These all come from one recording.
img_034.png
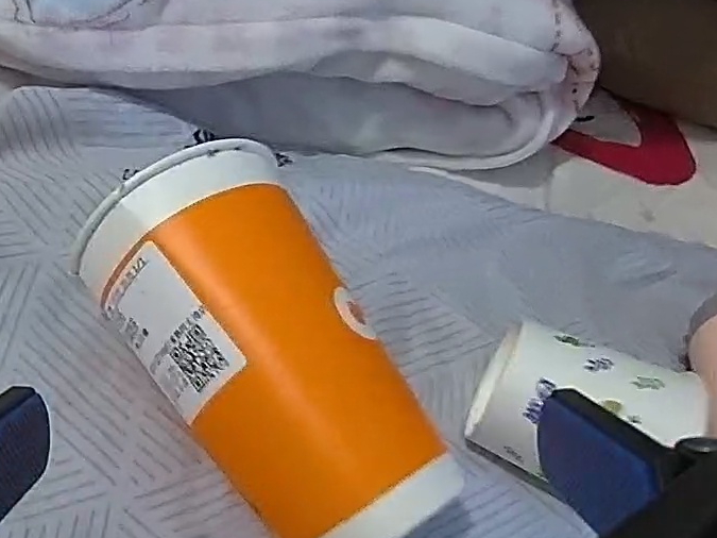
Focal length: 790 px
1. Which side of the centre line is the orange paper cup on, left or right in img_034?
Left
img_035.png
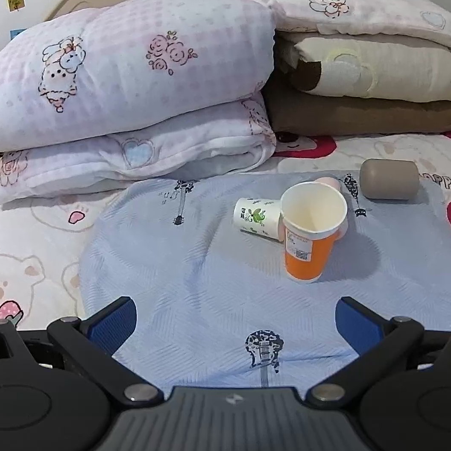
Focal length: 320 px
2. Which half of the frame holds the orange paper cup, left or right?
Right
